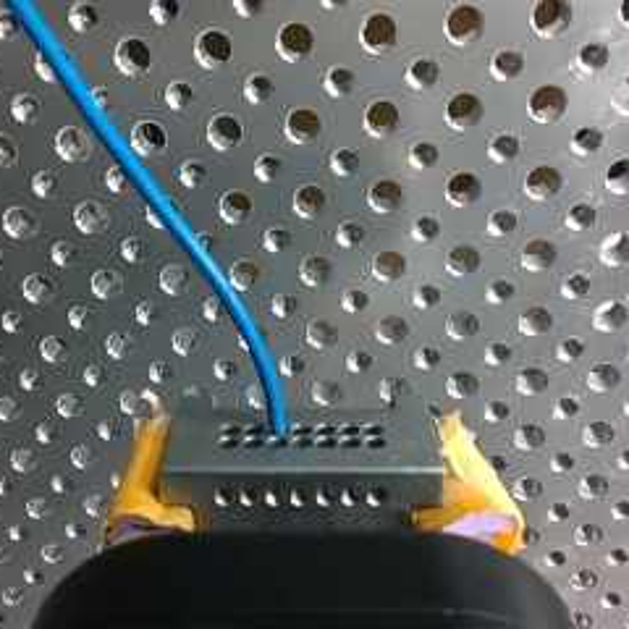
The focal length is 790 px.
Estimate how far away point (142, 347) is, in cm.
23.5
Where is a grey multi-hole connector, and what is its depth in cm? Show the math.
Pixel: (336, 478)
Opposite edges: (166, 463), (441, 463)
Span in the image = 441 - 166 = 275 px
Real span ~ 4.3 cm
Depth = focal length * real span / span in the image = 790 * 4.3 / 275 = 12.4 cm
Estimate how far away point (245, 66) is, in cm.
19.5
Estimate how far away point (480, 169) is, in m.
0.20
